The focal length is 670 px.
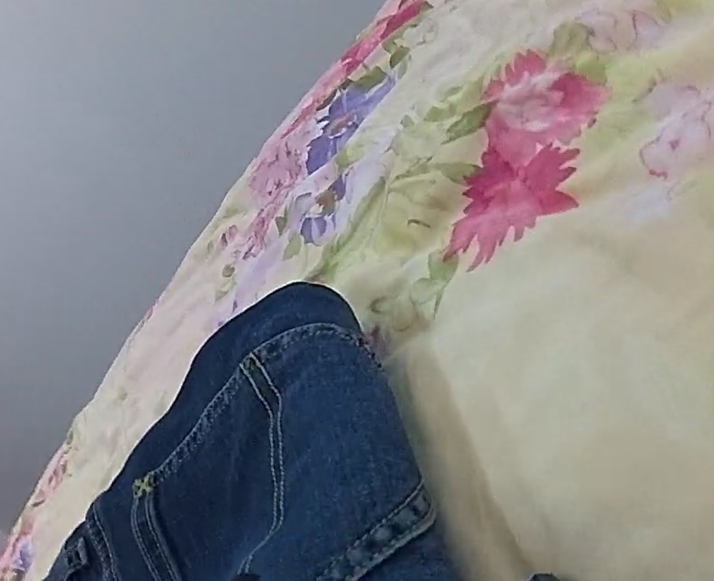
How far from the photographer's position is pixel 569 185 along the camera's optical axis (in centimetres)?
23.5

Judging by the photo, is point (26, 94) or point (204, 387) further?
point (26, 94)

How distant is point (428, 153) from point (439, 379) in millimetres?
126

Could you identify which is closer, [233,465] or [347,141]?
[233,465]

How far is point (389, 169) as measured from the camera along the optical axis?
13.53 inches

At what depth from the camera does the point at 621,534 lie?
133 mm

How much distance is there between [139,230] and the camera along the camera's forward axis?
1982 mm

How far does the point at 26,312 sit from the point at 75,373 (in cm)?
28.5

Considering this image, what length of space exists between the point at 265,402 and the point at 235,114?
1.678 m

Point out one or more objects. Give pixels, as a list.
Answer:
- jeans (296,469)

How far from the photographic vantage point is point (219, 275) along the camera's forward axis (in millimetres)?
620

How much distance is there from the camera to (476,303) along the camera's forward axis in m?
0.238

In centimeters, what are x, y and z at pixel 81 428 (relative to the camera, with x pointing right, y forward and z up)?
(-37.1, 85.9, -17.2)

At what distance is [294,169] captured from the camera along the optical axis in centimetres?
57.3

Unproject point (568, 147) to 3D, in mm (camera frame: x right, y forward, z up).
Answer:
(78, 246, 56)

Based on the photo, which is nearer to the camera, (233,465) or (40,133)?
(233,465)

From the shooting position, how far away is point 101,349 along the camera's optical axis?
86.34 inches

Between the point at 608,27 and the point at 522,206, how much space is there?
0.088 metres
